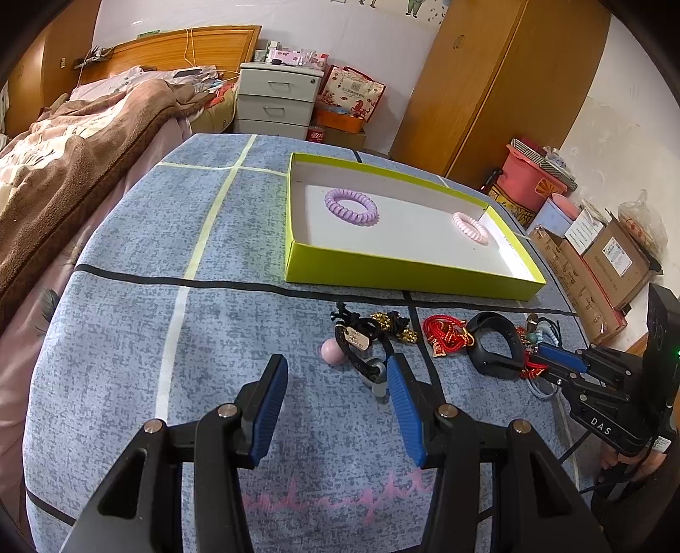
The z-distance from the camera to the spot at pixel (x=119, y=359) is 102 mm.
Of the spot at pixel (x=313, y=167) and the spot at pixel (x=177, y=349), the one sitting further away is the spot at pixel (x=313, y=167).
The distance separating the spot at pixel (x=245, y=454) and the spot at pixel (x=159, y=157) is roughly 666 mm.
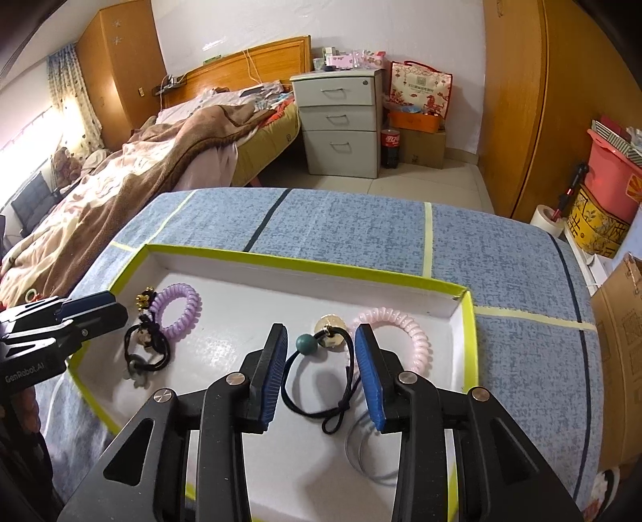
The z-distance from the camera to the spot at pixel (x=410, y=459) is 45 mm.
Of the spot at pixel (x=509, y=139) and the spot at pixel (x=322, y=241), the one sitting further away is the spot at pixel (x=509, y=139).
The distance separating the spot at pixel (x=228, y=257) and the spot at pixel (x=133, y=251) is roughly 188 mm.
